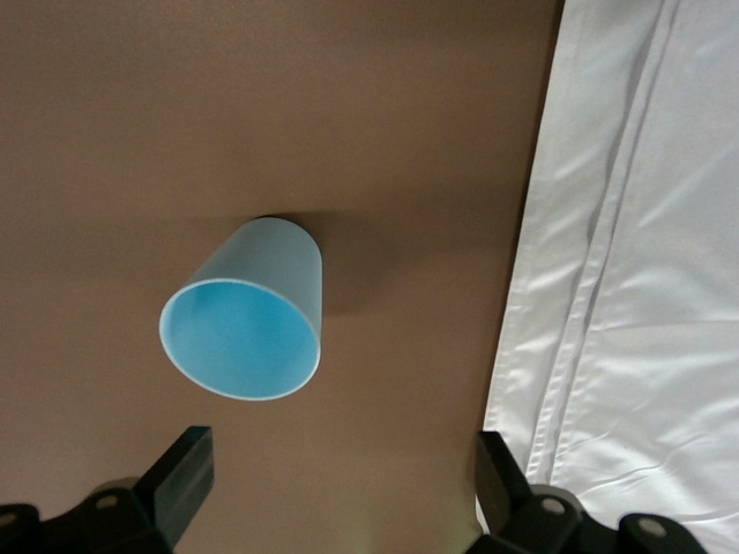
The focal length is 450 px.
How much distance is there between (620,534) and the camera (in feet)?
0.313

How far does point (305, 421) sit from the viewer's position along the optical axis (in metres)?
0.370

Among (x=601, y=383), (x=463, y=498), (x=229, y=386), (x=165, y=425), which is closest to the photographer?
(x=229, y=386)

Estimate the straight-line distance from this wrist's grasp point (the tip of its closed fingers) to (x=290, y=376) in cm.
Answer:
8.0

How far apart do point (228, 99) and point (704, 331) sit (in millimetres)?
334

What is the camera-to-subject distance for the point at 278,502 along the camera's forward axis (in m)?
0.439

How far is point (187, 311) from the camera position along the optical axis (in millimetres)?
228

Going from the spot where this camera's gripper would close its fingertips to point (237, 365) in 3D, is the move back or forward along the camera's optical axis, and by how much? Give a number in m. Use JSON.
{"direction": "forward", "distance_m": 0.082}

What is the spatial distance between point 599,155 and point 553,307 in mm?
102

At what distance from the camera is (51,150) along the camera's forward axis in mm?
247

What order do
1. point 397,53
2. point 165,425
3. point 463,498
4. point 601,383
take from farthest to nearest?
point 463,498 > point 165,425 > point 601,383 > point 397,53

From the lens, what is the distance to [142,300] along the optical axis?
0.304 m

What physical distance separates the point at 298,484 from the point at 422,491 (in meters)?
0.117

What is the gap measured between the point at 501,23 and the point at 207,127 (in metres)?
0.157

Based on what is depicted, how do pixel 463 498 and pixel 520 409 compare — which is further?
pixel 463 498

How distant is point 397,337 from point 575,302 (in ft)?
0.393

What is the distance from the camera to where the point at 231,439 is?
38.5 centimetres

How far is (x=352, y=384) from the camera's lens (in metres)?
0.343

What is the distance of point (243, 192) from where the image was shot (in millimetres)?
258

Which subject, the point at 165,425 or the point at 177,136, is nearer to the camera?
the point at 177,136

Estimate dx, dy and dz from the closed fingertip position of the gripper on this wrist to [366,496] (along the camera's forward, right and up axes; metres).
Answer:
(0.263, 0.004, -0.144)

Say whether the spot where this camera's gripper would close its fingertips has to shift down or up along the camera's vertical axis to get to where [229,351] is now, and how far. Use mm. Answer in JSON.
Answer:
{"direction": "up", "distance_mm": 23}

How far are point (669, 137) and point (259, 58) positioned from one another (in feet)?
0.701

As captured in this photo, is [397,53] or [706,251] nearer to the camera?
[397,53]

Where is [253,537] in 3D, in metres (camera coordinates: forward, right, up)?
(0.477, -0.129, -0.275)

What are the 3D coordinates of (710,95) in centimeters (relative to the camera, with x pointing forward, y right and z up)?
(21.9, 16.7, 9.2)

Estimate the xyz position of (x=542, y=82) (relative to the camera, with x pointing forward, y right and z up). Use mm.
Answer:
(221, 84, 99)
